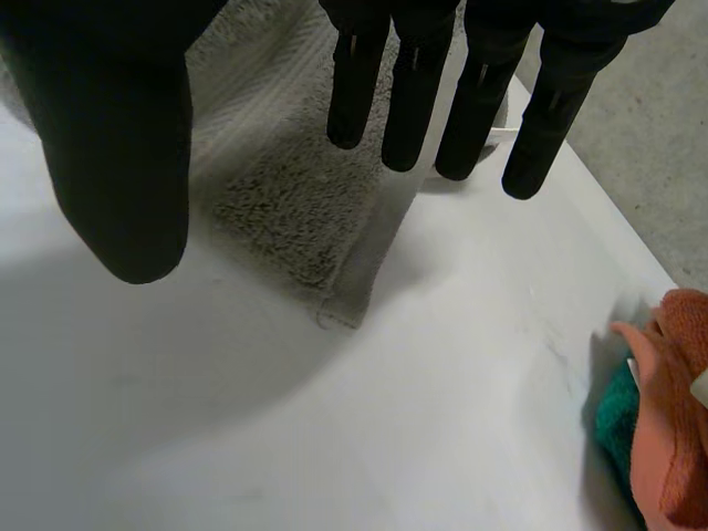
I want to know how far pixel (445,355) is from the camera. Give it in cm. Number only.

21.7

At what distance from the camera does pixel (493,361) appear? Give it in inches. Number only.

9.2

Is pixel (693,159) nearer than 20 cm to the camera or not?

No

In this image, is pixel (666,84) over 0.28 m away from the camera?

Yes

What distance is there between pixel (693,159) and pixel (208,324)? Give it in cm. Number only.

55.3

